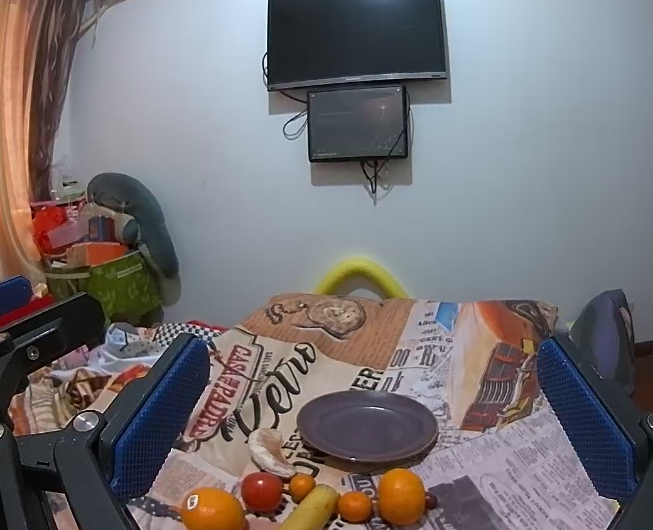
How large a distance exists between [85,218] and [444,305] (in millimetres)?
1567

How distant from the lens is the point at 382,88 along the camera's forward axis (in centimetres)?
134.9

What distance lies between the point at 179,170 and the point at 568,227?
174.4 cm

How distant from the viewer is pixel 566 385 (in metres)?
0.090

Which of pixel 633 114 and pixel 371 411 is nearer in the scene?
pixel 371 411

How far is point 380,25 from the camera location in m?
1.296

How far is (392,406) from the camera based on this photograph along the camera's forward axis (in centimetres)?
56.3

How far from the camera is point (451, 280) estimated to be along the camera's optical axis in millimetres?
1542

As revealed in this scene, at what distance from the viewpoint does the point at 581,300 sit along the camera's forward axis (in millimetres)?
1428

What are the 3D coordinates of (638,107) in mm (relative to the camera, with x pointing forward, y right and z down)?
(1159, 1317, -653)

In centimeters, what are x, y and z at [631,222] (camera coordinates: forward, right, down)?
(129.2, 130.3, -15.5)

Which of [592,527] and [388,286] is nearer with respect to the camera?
[592,527]

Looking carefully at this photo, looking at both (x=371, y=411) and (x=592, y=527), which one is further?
(x=371, y=411)

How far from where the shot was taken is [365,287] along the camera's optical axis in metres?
1.605

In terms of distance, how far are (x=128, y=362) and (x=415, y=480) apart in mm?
717

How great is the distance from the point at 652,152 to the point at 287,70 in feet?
5.296

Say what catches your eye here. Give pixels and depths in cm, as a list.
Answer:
- red tomato (260, 489): 36.6 cm
- dark purple plate (367, 423): 53.3 cm

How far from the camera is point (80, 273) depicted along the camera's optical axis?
4.677 ft
